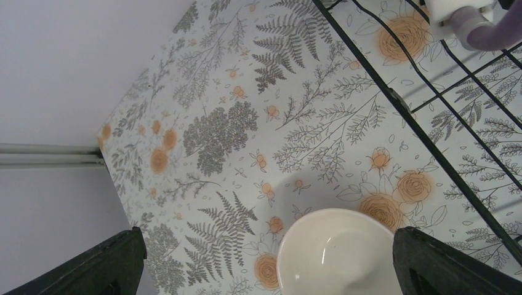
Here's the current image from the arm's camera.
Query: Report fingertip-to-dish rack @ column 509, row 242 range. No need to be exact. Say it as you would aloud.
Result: Twenty-three centimetres
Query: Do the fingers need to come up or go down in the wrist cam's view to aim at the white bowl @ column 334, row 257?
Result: Down
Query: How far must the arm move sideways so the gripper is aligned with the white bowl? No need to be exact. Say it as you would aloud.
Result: Seven centimetres to the right
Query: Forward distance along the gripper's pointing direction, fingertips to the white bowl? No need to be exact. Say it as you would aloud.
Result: Twelve centimetres
